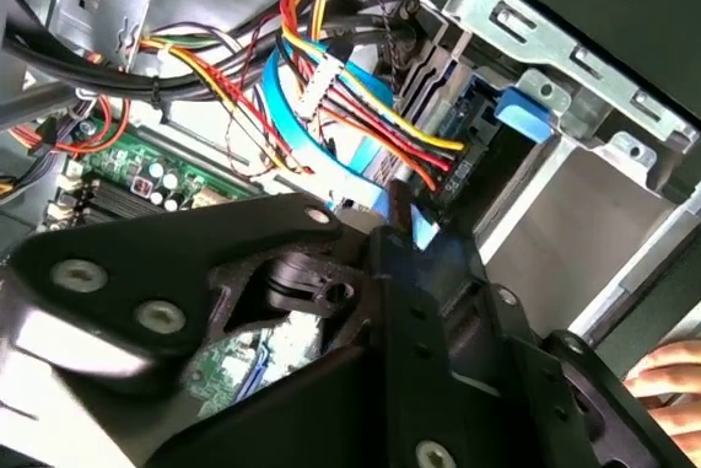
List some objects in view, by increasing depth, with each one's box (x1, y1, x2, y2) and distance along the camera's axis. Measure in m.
metal drive bracket: [517, 69, 572, 119]; 0.139 m
blue ribbon cable: [263, 49, 438, 248]; 0.145 m
metal drive bracket: [588, 131, 658, 189]; 0.151 m
red and yellow cable: [141, 38, 297, 171]; 0.216 m
green circuit board: [81, 133, 250, 208]; 0.288 m
green circuit board: [185, 333, 259, 418]; 0.370 m

